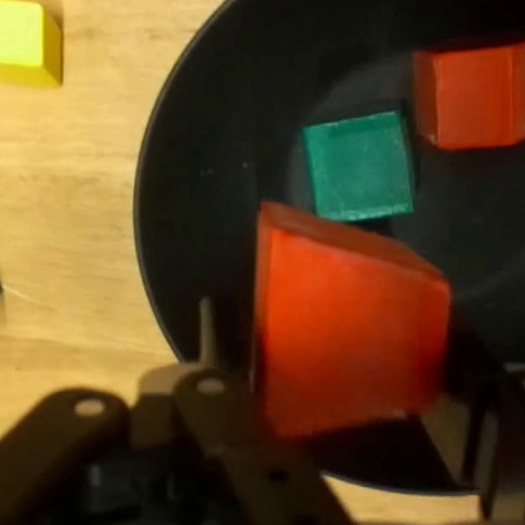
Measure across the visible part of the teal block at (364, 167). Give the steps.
Physical size ≈ 3.3 cm
Edges: (307, 176), (412, 161)
Apparent size = √((412 − 307)² + (176 − 161)²) = 106 px
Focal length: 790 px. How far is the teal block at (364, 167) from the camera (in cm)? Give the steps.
Distance from the camera = focal length × physical size / apparent size = 790 × 3.3 / 106 = 24.6 cm
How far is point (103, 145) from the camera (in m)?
0.305
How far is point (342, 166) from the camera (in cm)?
25.5
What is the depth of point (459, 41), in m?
0.242
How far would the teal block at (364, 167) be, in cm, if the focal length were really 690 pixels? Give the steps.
Distance from the camera = focal length × physical size / apparent size = 690 × 3.3 / 106 = 21.5 cm
